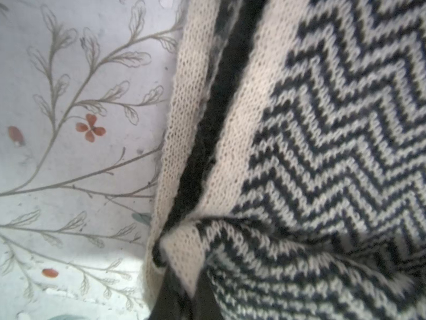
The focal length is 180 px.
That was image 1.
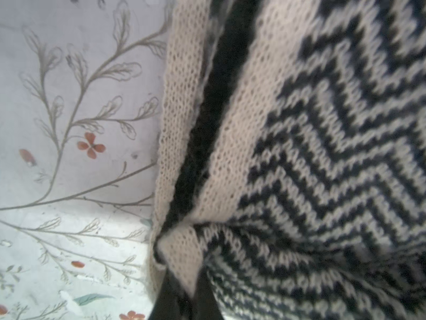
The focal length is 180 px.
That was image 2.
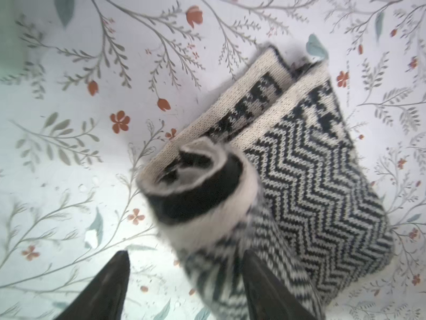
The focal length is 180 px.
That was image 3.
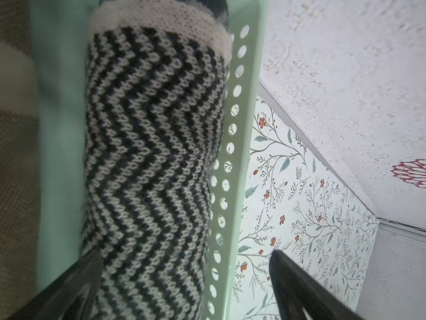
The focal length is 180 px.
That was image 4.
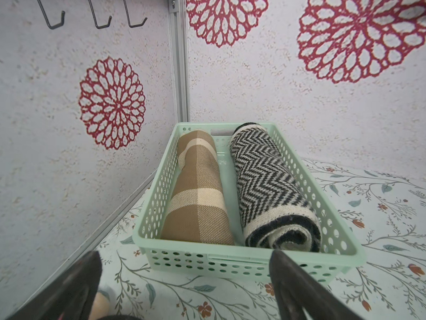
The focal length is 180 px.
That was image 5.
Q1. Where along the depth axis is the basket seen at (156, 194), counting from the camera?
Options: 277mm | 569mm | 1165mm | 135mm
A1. 277mm

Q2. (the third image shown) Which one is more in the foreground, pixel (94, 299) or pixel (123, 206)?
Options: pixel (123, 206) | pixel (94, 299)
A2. pixel (94, 299)

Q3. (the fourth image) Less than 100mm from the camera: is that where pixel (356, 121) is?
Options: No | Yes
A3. No

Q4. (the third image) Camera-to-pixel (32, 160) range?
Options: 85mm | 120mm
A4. 120mm

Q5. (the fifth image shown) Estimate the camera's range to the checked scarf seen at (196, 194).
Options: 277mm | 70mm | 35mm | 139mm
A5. 277mm

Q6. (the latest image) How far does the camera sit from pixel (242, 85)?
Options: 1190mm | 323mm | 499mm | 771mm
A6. 499mm

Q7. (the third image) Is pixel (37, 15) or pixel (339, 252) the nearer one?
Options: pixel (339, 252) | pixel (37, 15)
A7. pixel (37, 15)

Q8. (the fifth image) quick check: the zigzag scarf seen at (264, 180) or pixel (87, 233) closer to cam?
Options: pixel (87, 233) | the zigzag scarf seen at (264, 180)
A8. the zigzag scarf seen at (264, 180)

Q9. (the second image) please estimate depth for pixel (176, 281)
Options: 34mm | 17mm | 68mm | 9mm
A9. 68mm

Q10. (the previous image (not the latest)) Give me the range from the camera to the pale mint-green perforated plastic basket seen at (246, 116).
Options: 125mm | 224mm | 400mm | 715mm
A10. 125mm

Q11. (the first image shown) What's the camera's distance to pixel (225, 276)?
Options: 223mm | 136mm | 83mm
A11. 83mm

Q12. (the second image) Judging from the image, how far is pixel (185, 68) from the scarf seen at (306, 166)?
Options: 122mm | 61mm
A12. 61mm

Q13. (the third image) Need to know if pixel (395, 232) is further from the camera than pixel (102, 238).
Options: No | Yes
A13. Yes

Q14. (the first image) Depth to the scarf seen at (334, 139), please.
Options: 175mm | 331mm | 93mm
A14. 93mm

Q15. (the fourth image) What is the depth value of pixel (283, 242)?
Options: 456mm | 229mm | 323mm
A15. 323mm

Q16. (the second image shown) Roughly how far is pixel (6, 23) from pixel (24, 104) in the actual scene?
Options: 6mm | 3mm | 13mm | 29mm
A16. 29mm

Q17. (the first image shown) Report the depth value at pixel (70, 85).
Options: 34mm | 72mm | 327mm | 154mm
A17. 72mm

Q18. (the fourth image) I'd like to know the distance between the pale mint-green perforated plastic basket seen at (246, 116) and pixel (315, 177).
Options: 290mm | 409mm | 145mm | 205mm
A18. 290mm

